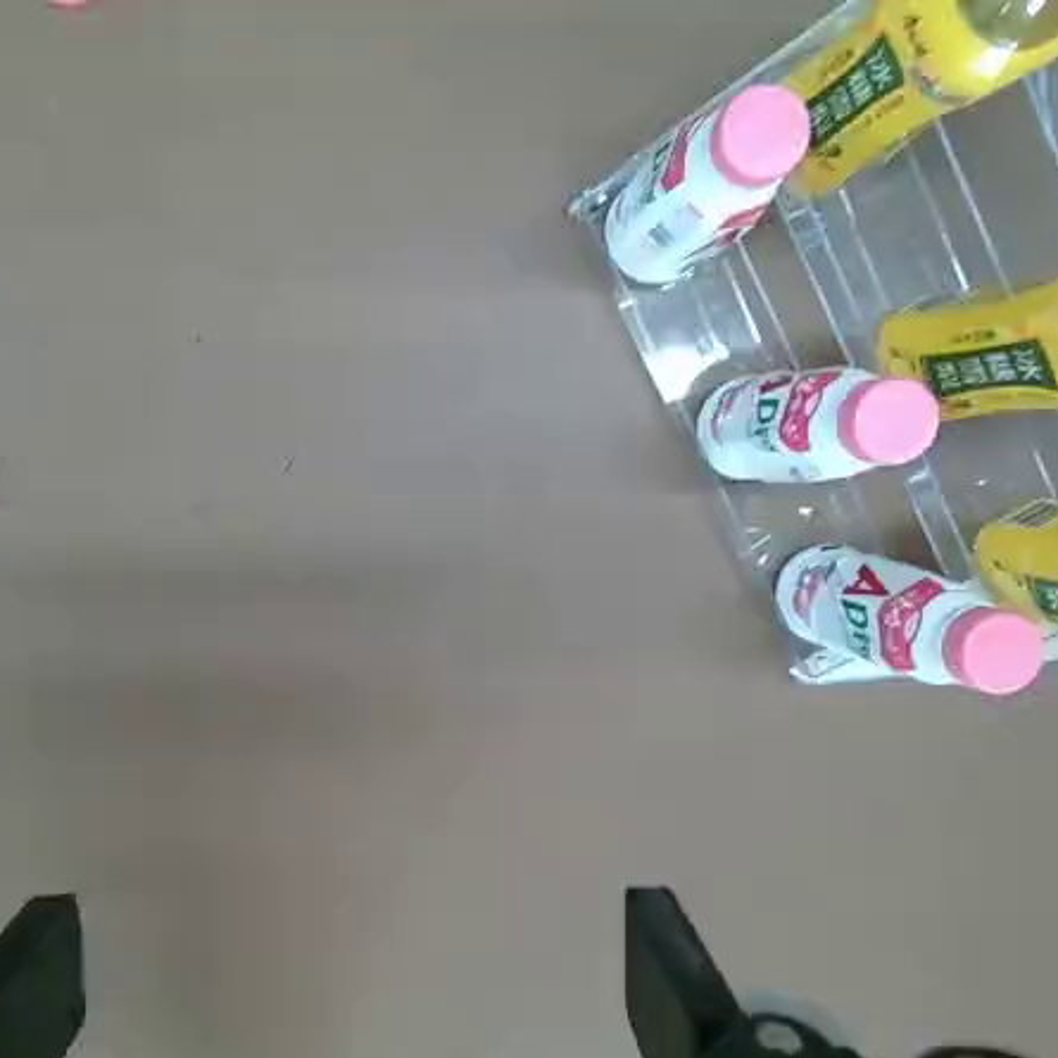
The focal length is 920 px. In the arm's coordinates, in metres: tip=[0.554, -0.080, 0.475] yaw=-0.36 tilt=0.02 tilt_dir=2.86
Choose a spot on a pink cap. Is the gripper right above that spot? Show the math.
Pink cap: at (759, 143)
Going straight down, the gripper lands at: (413, 574)
Offset right in the picture ≈ 0.156 m
Offset up in the picture ≈ 0.210 m
Picture right, in the arm's axes = (cos(yaw), sin(yaw)) = (cos(-0.36), sin(-0.36)) = (0.936, -0.352)
Picture up, in the arm's axes = (-sin(yaw), cos(yaw)) = (0.352, 0.936)
Move = offset right * picture right + offset up * picture up = 0.156 * (0.936, -0.352) + 0.210 * (0.352, 0.936) = (0.220, 0.142) m
Goal = tip + move = (0.554, -0.080) + (0.220, 0.142) = (0.774, 0.062) m
Length of the move = sqrt(0.220^2 + 0.142^2) = 0.262 m
Lined up (within 0.02 m)? 0.262 >= 0.02, so no
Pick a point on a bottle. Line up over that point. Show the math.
Bottle: at (707, 179)
Going straight down, the gripper lands at: (413, 574)
Offset right in the picture ≈ 0.141 m
Offset up in the picture ≈ 0.204 m
Picture right, in the arm's axes = (cos(yaw), sin(yaw)) = (cos(-0.36), sin(-0.36)) = (0.936, -0.352)
Picture up, in the arm's axes = (-sin(yaw), cos(yaw)) = (0.352, 0.936)
Move = offset right * picture right + offset up * picture up = 0.141 * (0.936, -0.352) + 0.204 * (0.352, 0.936) = (0.204, 0.141) m
Goal = tip + move = (0.554, -0.080) + (0.204, 0.141) = (0.758, 0.061) m
Length of the move = sqrt(0.204^2 + 0.141^2) = 0.248 m
Lined up to begin with (within 0.02 m)? 0.248 >= 0.02, so no
